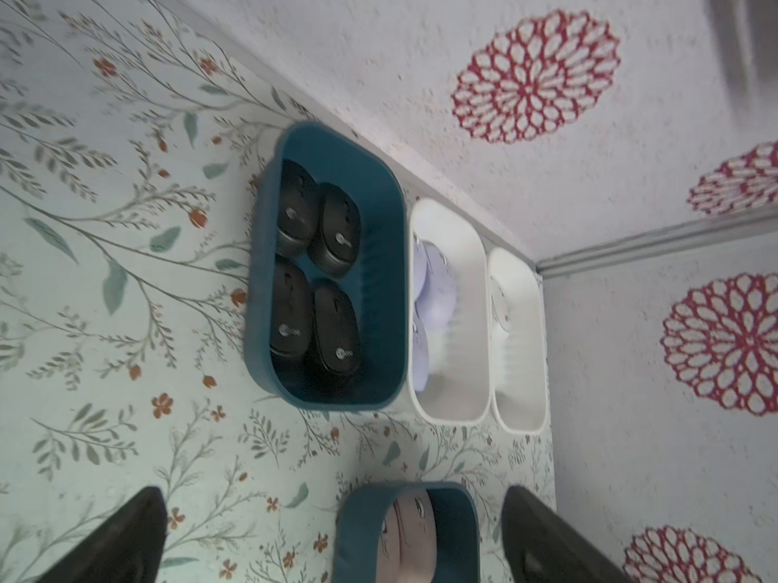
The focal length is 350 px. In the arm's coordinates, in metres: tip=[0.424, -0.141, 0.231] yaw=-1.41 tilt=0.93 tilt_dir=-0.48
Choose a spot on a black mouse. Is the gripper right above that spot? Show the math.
Black mouse: at (333, 249)
Where the gripper would land: (151, 433)
Offset right in the picture ≈ 0.148 m
Offset up in the picture ≈ 0.163 m
Picture right, in the arm's axes = (cos(yaw), sin(yaw)) = (cos(-1.41), sin(-1.41)) = (0.160, -0.987)
Picture up, in the arm's axes = (-sin(yaw), cos(yaw)) = (0.987, 0.160)
Move = offset right * picture right + offset up * picture up = 0.148 * (0.160, -0.987) + 0.163 * (0.987, 0.160) = (0.185, -0.120) m
Target = tip + move = (0.424, -0.141) + (0.185, -0.120) = (0.609, -0.261) m
Length of the move = sqrt(0.185^2 + (-0.120)^2) = 0.221 m
Lined up (within 0.02 m)? 0.221 >= 0.02, so no
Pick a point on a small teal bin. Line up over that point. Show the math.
Small teal bin: at (337, 161)
Where the gripper would land: (151, 433)
Offset right in the picture ≈ 0.143 m
Offset up in the picture ≈ 0.250 m
Picture right, in the arm's axes = (cos(yaw), sin(yaw)) = (cos(-1.41), sin(-1.41)) = (0.160, -0.987)
Picture up, in the arm's axes = (-sin(yaw), cos(yaw)) = (0.987, 0.160)
Move = offset right * picture right + offset up * picture up = 0.143 * (0.160, -0.987) + 0.250 * (0.987, 0.160) = (0.270, -0.101) m
Target = tip + move = (0.424, -0.141) + (0.270, -0.101) = (0.694, -0.242) m
Length of the move = sqrt(0.270^2 + (-0.101)^2) = 0.288 m
Lined up before the move (within 0.02 m)? 0.288 >= 0.02, so no
